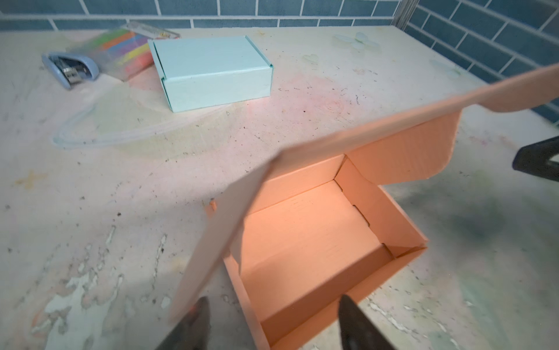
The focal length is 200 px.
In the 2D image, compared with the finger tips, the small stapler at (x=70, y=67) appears higher.
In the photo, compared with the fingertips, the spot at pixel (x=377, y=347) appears lower.
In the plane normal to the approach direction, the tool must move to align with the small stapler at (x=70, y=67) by 27.0 cm to the left and 10.9 cm up.
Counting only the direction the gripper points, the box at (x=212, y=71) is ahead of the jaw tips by 24.0 cm.
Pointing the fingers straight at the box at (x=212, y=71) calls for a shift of 7.6 cm to the left and 10.4 cm up.
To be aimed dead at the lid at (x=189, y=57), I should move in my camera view up.
